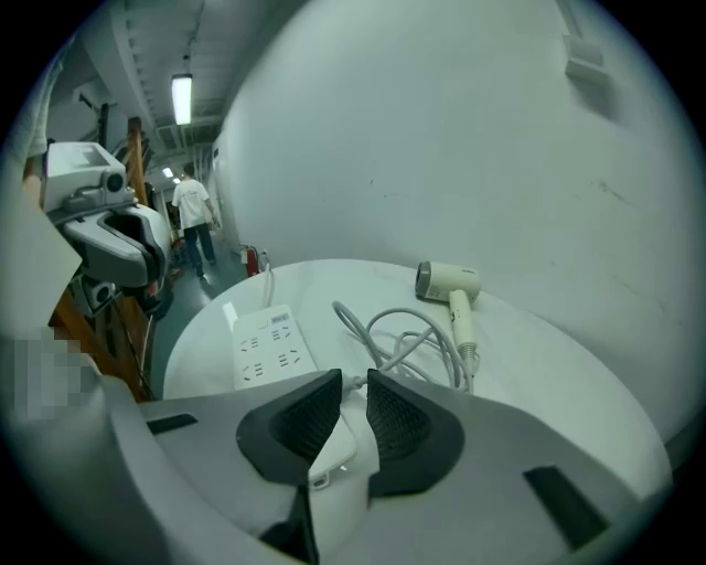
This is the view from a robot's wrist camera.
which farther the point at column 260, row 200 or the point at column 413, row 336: The point at column 260, row 200.
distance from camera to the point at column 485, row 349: 8.0 inches.
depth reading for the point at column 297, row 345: 7.5 inches.
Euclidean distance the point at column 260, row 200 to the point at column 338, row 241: 32.6 inches.
